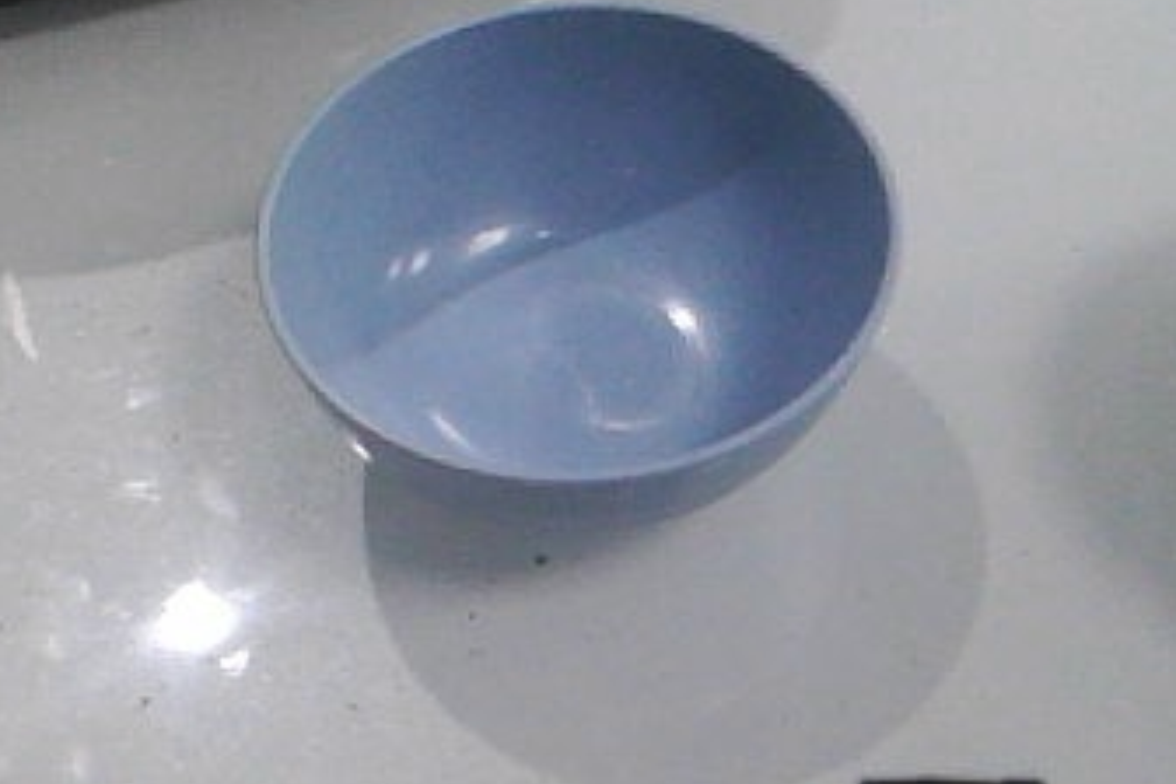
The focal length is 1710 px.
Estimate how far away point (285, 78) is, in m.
0.48
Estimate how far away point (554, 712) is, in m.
0.36
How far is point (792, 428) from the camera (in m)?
0.33
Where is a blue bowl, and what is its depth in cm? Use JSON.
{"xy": [572, 246], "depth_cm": 42.1}
